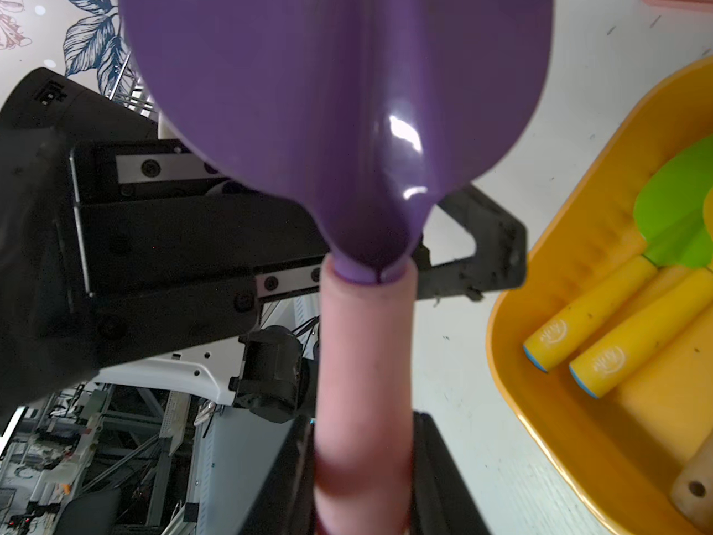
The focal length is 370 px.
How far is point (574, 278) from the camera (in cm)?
27.7
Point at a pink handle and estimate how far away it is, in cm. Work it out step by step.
Pixel: (362, 436)
Opposite edges: (317, 404), (411, 407)
Size in pixels = sqrt((411 - 317)**2 + (407 - 404)**2) = 94 px
True size ~ 1.9 cm
Depth = focal length * true size / size in pixels = 370 * 1.9 / 94 = 7.5 cm
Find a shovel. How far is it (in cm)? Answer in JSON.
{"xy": [668, 207], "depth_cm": 25.1}
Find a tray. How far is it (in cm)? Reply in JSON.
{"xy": [620, 442], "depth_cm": 23.9}
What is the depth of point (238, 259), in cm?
12.7
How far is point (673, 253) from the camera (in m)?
0.25
